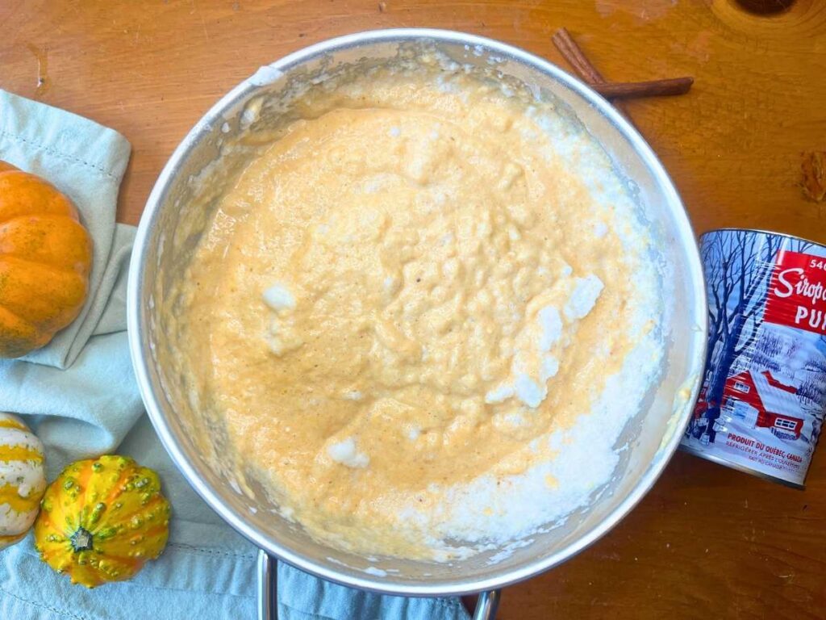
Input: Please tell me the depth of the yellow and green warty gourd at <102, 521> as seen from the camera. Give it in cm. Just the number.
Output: 51.3
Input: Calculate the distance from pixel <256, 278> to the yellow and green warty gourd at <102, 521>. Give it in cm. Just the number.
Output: 14.7
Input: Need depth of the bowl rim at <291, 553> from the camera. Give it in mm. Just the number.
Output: 469
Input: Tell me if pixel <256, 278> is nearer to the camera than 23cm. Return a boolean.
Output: False
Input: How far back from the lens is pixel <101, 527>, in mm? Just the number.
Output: 512
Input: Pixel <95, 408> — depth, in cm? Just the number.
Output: 53.5
